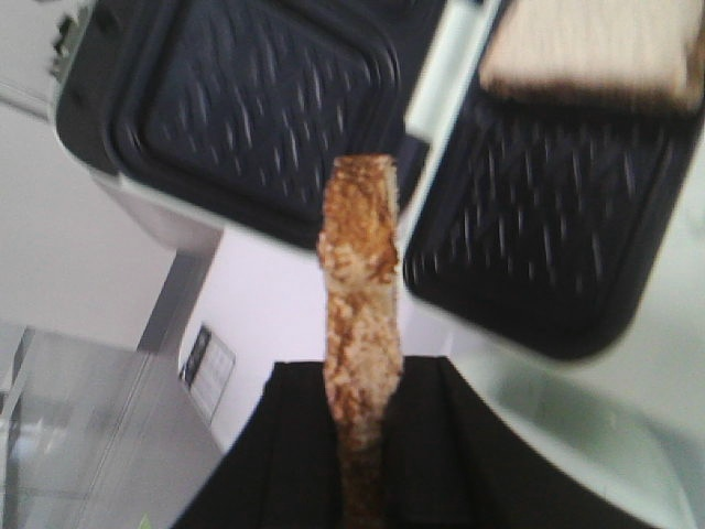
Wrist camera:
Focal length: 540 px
Question: Please give distance of pixel (310,246) from pixel (496,135). Report lengths in cm. Return JSON.
Answer: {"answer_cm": 11.6}

Question: Please give distance of pixel (368,427) from pixel (568,63). Report lengths in cm. Return JSON.
Answer: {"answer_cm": 18.9}

Question: Please give distance of pixel (663,285) from pixel (313,488). Report lengths in cm. Return JSON.
Answer: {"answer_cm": 15.5}

Question: What is the depth value of pixel (496,135) (cm)? Return JSON.
Answer: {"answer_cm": 28.3}

Question: Looking at this photo, what's the depth of pixel (568,63) (cm)? Return JSON.
Answer: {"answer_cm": 22.9}

Question: does pixel (313,488) sit closer to the lens than pixel (502,125) does
Return JSON.
Answer: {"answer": true}

Question: Along the viewing direction, how far away is pixel (368,427) (cm)? Return JSON.
Answer: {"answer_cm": 10.6}

Question: Is pixel (310,246) or pixel (663,285) the nearer one? Return JSON.
Answer: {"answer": "pixel (663,285)"}

